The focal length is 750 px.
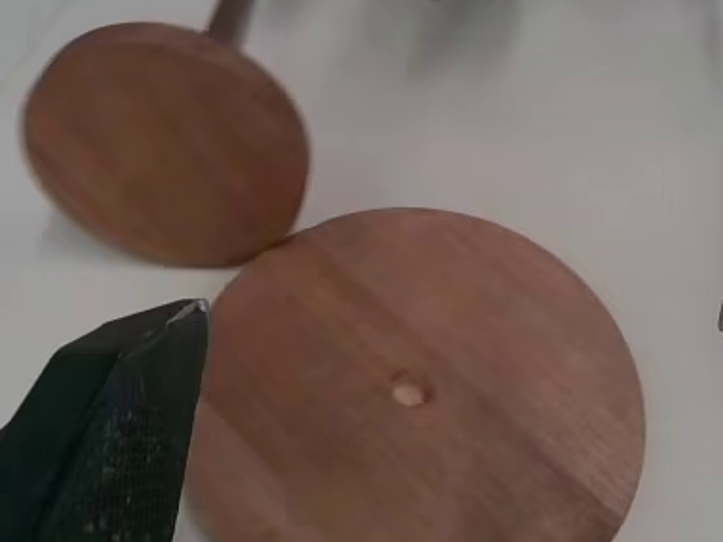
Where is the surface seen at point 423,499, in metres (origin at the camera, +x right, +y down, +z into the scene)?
(0.017, 0.064, 0.210)

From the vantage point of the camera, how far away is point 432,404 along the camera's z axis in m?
0.225

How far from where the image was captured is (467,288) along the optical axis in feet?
0.814

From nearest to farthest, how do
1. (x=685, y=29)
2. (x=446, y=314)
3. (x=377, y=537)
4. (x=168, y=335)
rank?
1. (x=168, y=335)
2. (x=377, y=537)
3. (x=446, y=314)
4. (x=685, y=29)

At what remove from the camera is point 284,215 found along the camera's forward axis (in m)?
0.250

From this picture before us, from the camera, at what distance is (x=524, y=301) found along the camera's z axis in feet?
0.802

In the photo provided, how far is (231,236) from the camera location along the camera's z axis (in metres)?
0.256

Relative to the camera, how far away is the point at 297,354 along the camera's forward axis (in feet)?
0.778

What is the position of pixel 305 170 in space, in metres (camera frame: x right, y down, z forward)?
(-0.018, -0.032, 0.239)

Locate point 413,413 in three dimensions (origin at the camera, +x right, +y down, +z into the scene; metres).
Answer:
(0.016, 0.042, 0.224)

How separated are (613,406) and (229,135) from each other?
14.1 centimetres

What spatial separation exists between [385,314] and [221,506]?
76 mm

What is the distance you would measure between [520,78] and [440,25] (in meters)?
0.048

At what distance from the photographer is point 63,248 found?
11.02 inches

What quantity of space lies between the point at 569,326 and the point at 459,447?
0.055 meters

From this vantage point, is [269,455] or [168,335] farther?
[269,455]

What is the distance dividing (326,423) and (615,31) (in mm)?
229

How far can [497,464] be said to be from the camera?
21.4cm

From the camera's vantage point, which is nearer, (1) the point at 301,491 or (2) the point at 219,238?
(1) the point at 301,491

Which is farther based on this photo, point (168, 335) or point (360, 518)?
point (360, 518)

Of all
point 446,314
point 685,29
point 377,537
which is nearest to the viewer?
point 377,537

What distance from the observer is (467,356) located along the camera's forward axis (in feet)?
0.767

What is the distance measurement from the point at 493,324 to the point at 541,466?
1.89 inches
